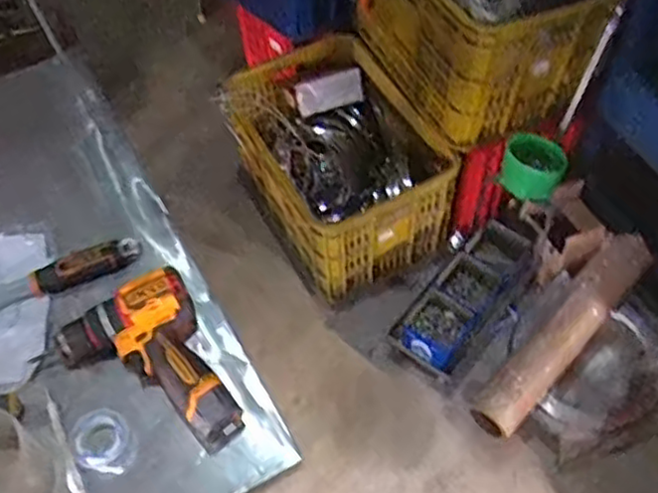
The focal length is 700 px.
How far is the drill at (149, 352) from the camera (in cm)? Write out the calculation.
Edge pixels: (125, 283), (212, 454)
True span ≈ 20.9 cm
Span in the image = sqrt((212 - 125)^2 + (454 - 283)^2) = 192 px
Distance from the camera = focal length * true span / span in the image = 700 * 20.9 / 192 = 76.2 cm
